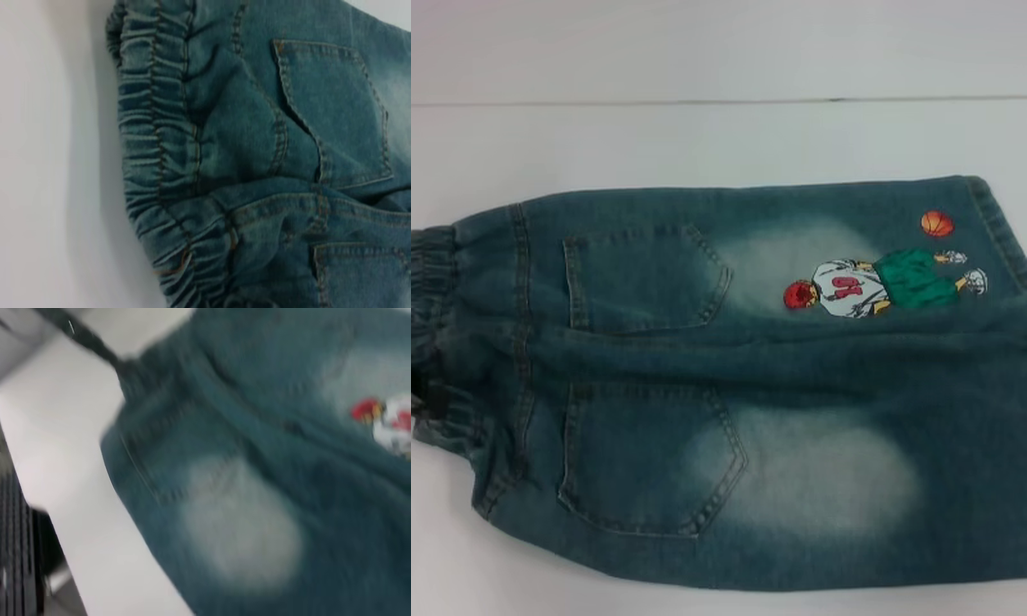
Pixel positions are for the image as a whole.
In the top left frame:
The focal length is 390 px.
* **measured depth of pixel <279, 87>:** 26.4 cm
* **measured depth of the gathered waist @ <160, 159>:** 19.5 cm
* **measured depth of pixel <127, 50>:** 19.4 cm
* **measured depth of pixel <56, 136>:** 18.1 cm
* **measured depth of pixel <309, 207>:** 23.1 cm
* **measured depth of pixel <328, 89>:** 29.8 cm
